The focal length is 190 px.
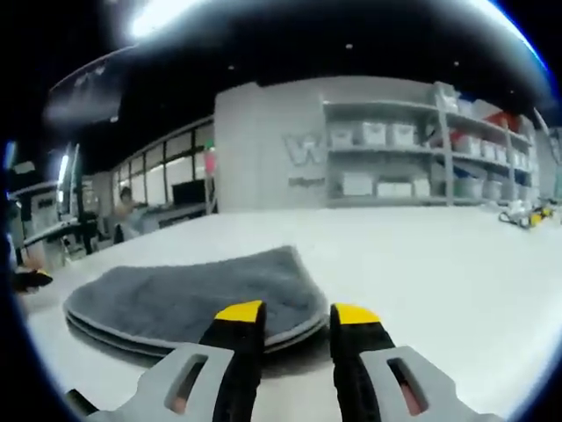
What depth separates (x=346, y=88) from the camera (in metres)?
2.240

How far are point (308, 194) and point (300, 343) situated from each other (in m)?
2.614

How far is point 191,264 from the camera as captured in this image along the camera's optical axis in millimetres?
322

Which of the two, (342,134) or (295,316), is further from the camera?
(342,134)

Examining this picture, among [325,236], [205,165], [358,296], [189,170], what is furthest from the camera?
[189,170]

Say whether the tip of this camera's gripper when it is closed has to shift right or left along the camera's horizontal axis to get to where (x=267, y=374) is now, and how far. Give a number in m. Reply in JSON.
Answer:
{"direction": "left", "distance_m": 0.031}

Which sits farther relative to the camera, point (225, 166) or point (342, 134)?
point (225, 166)

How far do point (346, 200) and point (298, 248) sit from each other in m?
1.900

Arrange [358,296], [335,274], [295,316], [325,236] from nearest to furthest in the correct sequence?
[295,316], [358,296], [335,274], [325,236]

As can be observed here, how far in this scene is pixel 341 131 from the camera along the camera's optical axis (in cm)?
197.7

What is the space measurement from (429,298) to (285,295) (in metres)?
0.168

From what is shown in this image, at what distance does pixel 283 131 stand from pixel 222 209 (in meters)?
1.522

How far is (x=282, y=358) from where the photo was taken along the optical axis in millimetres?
118

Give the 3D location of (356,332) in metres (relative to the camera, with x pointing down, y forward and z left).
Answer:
(0.053, 0.071, -0.030)

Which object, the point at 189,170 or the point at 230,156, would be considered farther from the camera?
the point at 189,170

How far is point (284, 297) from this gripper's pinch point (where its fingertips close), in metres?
0.054

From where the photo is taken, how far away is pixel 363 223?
0.566m

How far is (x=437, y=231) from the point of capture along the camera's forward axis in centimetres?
39.5

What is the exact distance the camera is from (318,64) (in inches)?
79.91

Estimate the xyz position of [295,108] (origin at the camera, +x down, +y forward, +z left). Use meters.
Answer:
(-1.674, 2.474, -0.032)

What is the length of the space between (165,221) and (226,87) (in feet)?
7.858

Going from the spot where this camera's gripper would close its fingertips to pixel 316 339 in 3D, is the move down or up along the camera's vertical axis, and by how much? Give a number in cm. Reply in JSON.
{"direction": "down", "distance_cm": 5.0}

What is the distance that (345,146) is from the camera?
2.000 metres

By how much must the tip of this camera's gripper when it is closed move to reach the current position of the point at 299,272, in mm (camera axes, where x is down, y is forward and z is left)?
(9, 88, 5)

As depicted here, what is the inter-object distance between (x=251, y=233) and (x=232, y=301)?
38.6 cm

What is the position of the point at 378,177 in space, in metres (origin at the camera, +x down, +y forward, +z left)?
(-0.595, 2.420, -1.208)

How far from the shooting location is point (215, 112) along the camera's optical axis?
8.226ft
